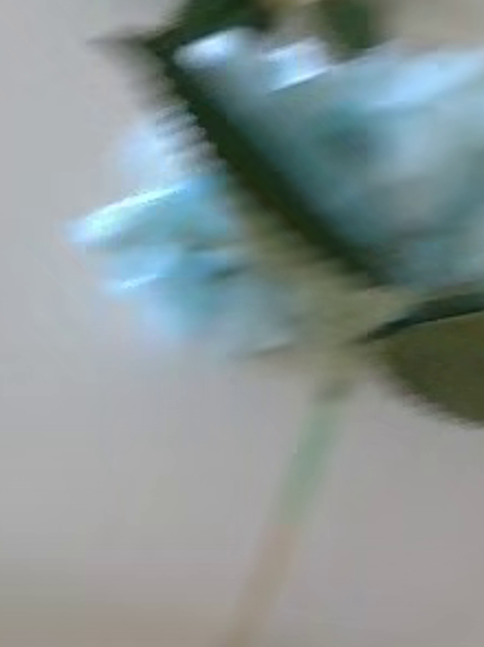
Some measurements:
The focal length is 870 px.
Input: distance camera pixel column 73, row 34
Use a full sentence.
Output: The distance from the camera to pixel column 73, row 34 is 34.4 cm.
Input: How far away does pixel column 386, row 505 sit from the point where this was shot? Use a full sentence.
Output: Looking through the camera, pixel column 386, row 505 is about 31.8 cm away.
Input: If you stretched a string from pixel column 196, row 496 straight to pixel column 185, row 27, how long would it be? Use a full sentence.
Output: The vector from pixel column 196, row 496 to pixel column 185, row 27 has a length of 17.7 cm.
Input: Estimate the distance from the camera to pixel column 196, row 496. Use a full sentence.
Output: The range from the camera to pixel column 196, row 496 is 31.0 cm.
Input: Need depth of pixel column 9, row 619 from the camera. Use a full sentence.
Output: The photo places pixel column 9, row 619 at a depth of 29.3 cm.
